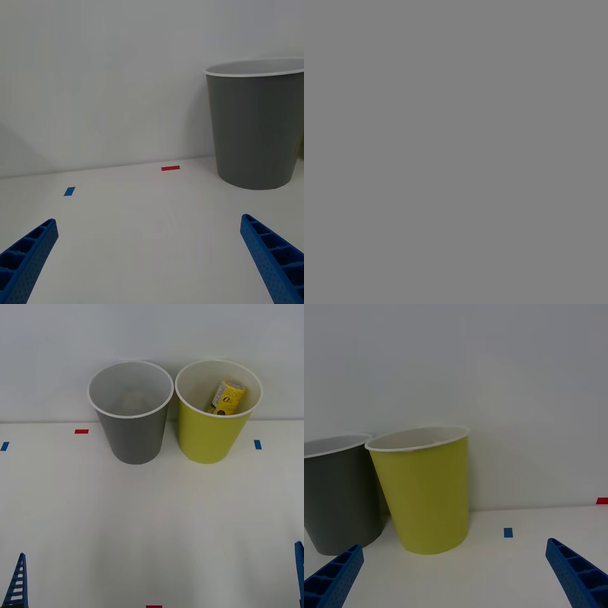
### What's the distance between the spot at [495, 469] and the gray bin near [339, 493]?
~34.6 centimetres.

### Depth-wise, which is further back, the light green bin near [428, 489] or the spot at [495, 469]?
The spot at [495, 469].

### How far apart, point to point, are the light green bin near [428, 489] and the spot at [520, 329]?
~35.6 centimetres.

### Which of the spot at [516, 499] or the spot at [520, 329] is the shorter distance from the camera?
The spot at [520, 329].

### What's the camera's distance to the spot at [371, 498]?
~52.8 centimetres.

